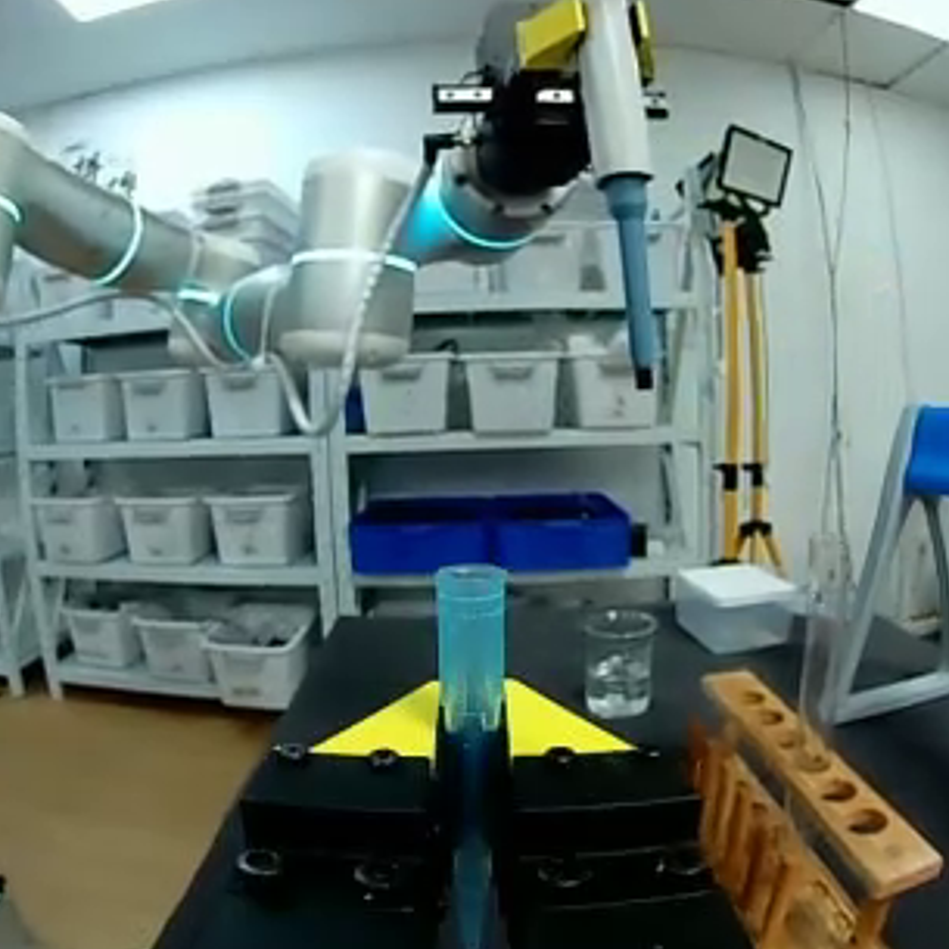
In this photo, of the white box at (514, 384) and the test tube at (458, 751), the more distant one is the white box.
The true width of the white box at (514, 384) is 24.4 cm.
